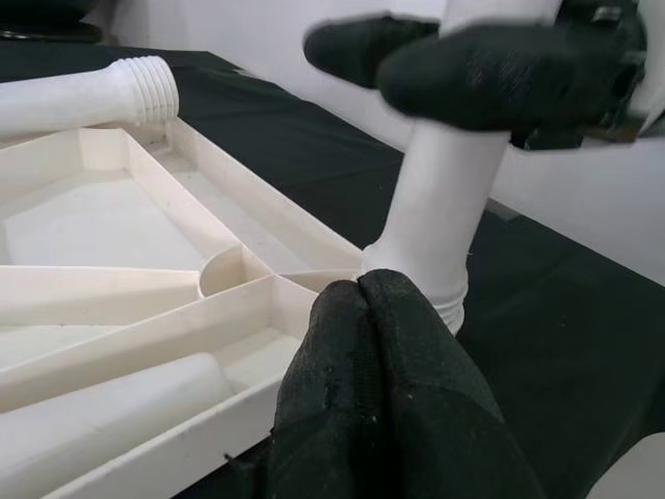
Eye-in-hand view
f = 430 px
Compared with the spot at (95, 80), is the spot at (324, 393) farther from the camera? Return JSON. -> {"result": false}
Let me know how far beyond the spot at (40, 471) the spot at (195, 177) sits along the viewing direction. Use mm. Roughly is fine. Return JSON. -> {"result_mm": 226}
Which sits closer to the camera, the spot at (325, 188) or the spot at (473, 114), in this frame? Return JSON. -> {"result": "spot at (473, 114)"}
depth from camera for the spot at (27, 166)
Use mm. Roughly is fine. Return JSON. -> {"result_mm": 284}
